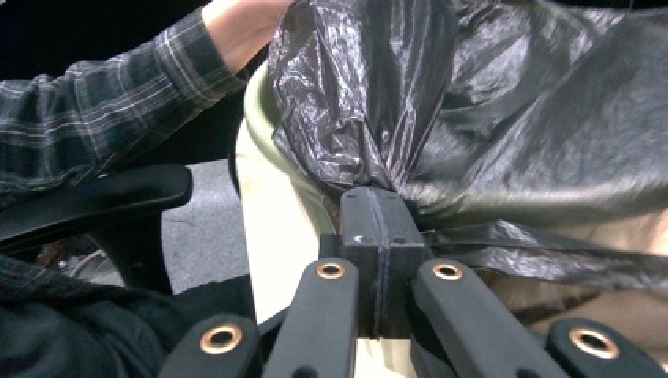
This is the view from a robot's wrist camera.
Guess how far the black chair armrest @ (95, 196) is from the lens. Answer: 0.442 m
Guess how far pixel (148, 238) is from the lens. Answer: 0.504 m
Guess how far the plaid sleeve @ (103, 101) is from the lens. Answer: 0.322 m
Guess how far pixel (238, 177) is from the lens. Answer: 0.444 m
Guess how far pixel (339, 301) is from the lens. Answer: 0.064 m
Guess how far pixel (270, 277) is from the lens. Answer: 0.321 m
